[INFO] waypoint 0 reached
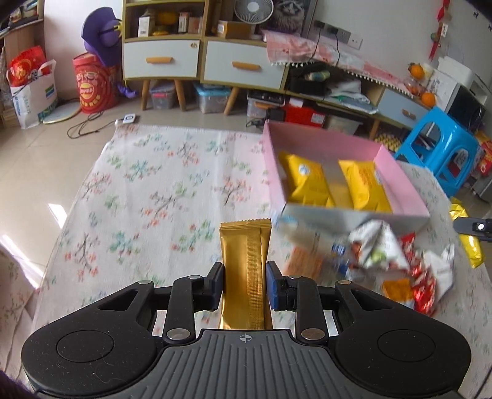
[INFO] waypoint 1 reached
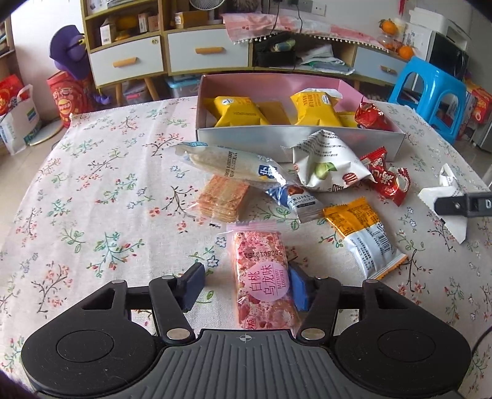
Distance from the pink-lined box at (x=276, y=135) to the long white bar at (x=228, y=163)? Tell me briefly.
roughly 6.3 centimetres
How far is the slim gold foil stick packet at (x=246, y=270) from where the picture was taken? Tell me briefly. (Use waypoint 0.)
About 12.7 centimetres from the camera.
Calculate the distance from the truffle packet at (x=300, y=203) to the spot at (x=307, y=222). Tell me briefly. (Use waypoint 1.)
It's about 2.3 centimetres.
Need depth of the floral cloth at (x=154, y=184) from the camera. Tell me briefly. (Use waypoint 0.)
I'd estimate 29.4 centimetres.
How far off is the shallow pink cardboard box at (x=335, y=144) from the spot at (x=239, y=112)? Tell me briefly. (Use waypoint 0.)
Just about 87.6 centimetres.
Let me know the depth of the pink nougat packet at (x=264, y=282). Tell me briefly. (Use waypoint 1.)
It's roughly 12.9 centimetres from the lens.
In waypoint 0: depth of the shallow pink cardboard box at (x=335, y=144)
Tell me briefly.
39.9 centimetres or so.
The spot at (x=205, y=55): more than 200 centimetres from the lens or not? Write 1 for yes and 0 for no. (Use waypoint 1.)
0
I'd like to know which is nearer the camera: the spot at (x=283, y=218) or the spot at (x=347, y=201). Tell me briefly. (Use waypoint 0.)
The spot at (x=283, y=218) is closest.
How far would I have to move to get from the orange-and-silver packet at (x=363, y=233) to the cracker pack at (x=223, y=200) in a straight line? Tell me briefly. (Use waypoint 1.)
Roughly 11.7 centimetres in a straight line.
